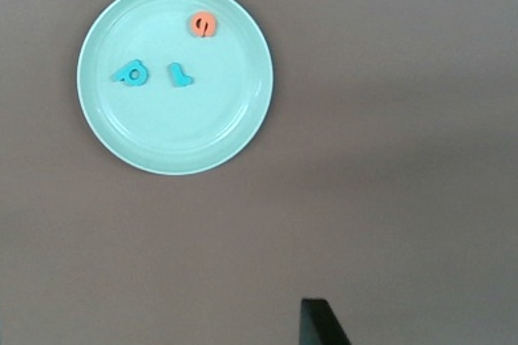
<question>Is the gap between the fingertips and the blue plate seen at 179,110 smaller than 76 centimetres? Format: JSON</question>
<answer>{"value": true}</answer>
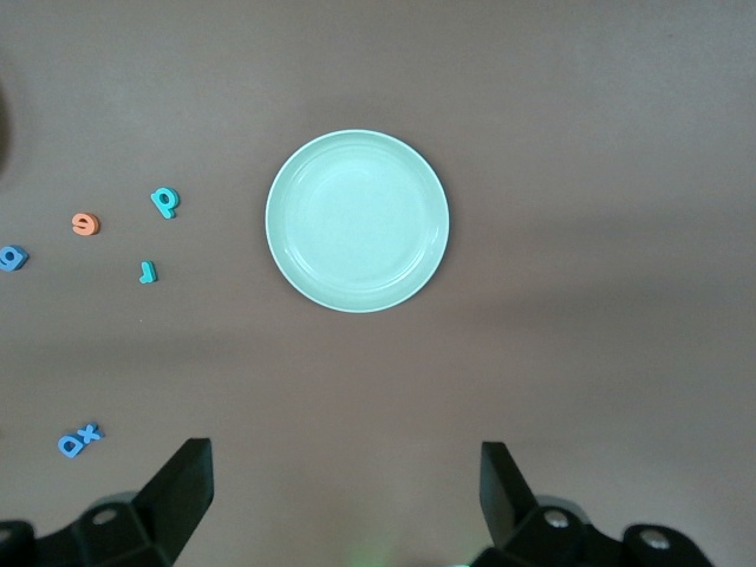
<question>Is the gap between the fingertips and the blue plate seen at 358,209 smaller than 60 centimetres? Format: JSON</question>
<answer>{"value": true}</answer>
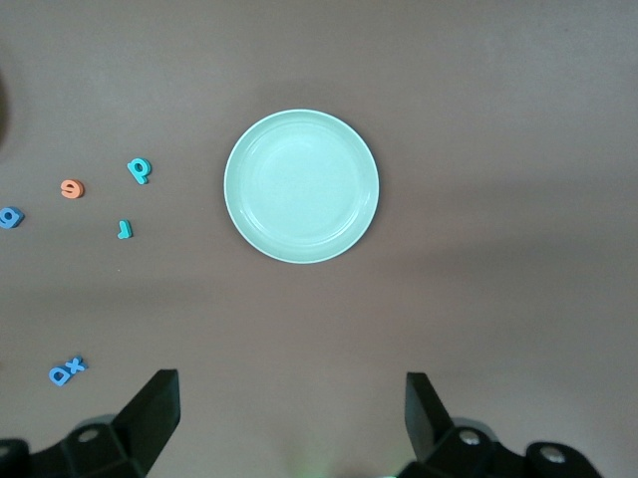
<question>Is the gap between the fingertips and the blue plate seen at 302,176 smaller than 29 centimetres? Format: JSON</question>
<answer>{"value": false}</answer>
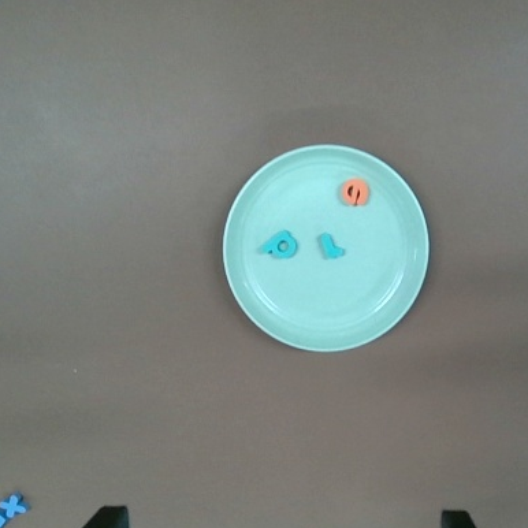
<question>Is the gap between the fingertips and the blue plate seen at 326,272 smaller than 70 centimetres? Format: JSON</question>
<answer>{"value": true}</answer>
